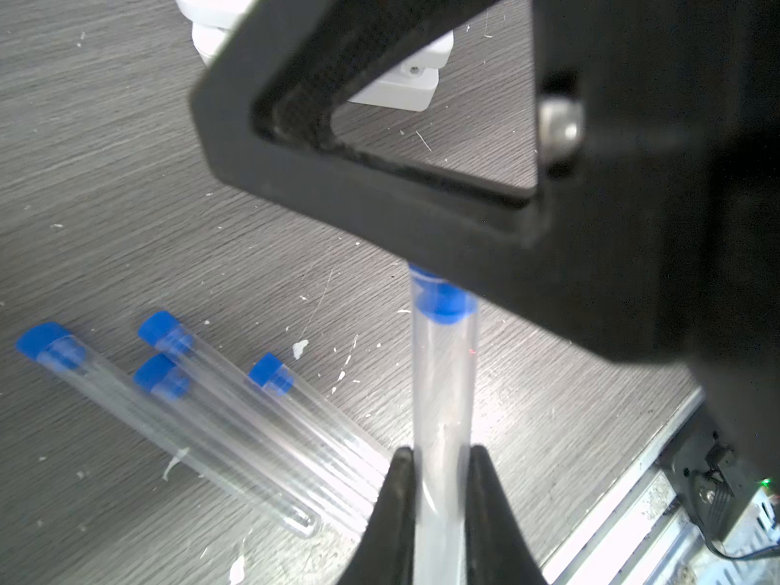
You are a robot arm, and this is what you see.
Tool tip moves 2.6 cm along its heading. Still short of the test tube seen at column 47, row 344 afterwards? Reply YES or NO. YES
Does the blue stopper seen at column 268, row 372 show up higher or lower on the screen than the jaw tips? The blue stopper seen at column 268, row 372 is higher in the image.
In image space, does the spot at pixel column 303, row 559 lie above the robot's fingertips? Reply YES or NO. NO.
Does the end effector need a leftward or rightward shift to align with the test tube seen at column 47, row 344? For the test tube seen at column 47, row 344, it's left.
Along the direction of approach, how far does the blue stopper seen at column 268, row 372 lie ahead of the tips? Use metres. 0.074 m forward.
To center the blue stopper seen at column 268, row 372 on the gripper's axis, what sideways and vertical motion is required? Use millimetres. It's 87 mm to the left and 30 mm down.
